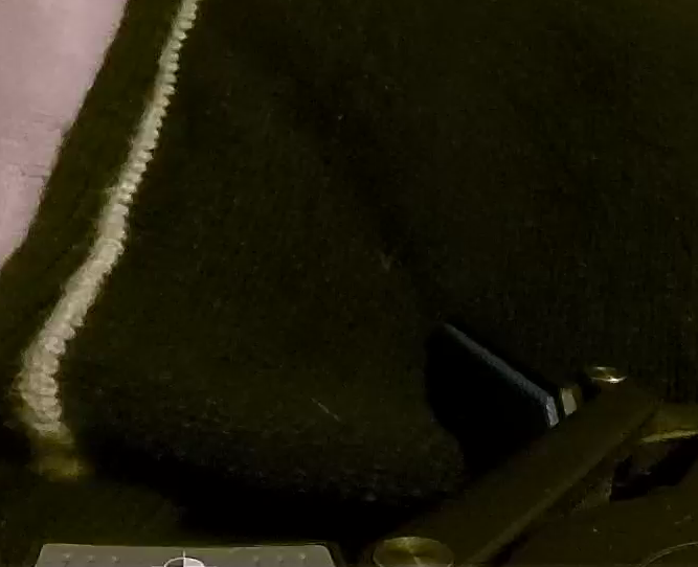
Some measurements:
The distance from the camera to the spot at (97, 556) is sixty-five millimetres.
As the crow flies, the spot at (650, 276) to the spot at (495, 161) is forty-three millimetres.
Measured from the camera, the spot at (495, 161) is one hundred sixty-seven millimetres away.
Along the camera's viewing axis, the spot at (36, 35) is one hundred seventy-seven millimetres out.
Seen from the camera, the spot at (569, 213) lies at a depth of one hundred sixty-six millimetres.
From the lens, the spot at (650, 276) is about one hundred sixty-one millimetres away.
